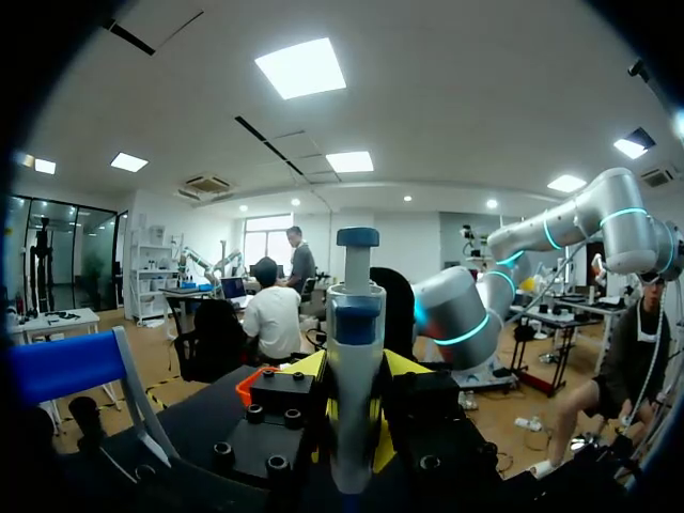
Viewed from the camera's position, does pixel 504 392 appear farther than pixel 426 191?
No

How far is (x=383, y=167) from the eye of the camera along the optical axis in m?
3.186

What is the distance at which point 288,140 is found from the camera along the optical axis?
2.359m

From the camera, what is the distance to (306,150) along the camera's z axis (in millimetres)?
2649

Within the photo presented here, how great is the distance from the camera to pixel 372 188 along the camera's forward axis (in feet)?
12.820

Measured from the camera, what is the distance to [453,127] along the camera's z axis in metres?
1.946

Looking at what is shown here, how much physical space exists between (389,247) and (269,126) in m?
3.819

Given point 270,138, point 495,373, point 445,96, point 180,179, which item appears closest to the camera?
point 445,96

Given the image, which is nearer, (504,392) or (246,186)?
(504,392)

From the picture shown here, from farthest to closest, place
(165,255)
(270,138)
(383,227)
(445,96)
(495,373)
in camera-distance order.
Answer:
(383,227), (165,255), (270,138), (495,373), (445,96)

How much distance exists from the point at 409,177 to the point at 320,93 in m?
2.349

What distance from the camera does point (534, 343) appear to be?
2607 millimetres

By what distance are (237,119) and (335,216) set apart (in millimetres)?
3775

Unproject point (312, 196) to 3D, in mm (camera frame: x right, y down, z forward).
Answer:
(-798, -1419, 4337)

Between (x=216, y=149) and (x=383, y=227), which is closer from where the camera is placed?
(x=216, y=149)

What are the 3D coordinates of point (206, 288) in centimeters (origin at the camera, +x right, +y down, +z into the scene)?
(-207.5, 29.8, 274.5)

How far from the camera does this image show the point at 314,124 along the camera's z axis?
206.4 cm

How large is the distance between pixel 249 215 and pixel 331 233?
2413mm

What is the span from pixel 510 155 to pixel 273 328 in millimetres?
3353

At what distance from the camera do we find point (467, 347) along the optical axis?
293mm

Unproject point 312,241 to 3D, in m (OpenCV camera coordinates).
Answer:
(-0.986, -0.644, 5.528)

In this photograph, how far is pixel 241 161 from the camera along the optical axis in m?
2.755

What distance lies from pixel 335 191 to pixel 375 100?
2.474 meters
